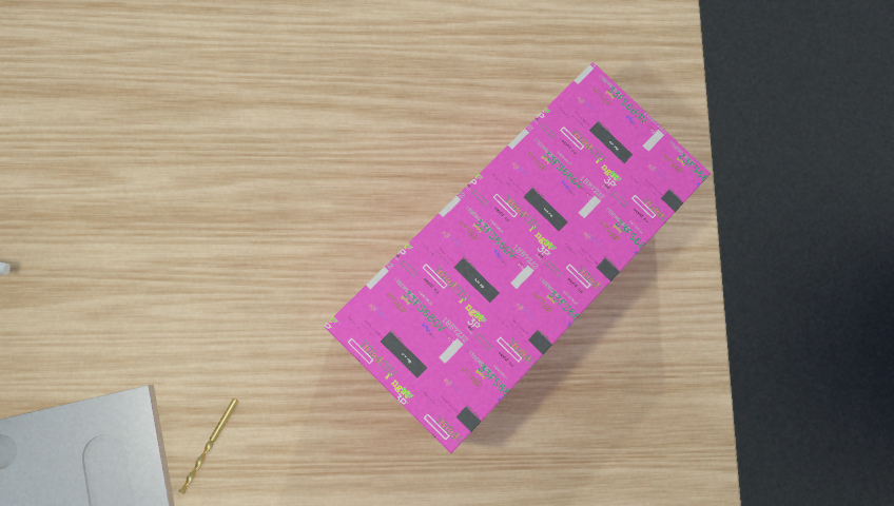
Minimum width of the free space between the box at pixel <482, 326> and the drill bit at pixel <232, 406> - 0.08 meters
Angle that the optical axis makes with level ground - 79°
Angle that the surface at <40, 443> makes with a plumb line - 90°
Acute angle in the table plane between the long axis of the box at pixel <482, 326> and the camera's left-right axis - 46°
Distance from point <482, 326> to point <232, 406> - 0.21 meters
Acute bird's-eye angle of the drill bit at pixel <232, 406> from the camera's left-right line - 62°
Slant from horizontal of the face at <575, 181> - 0°
